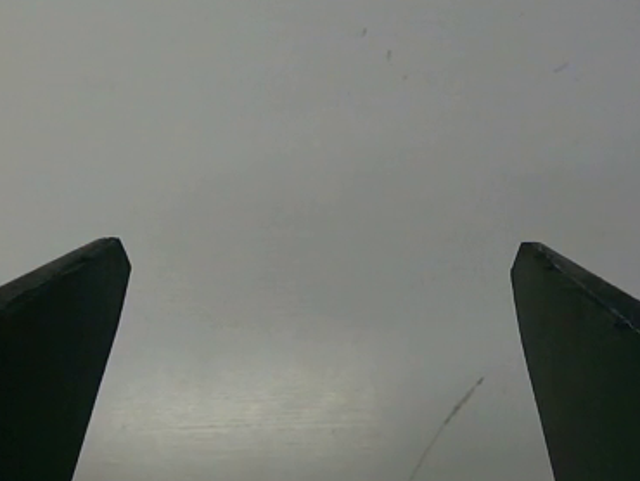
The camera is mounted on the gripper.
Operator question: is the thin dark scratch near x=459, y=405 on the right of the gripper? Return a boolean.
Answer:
true
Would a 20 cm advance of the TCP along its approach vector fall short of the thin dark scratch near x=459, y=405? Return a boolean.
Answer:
false
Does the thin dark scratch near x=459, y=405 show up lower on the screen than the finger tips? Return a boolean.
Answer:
true
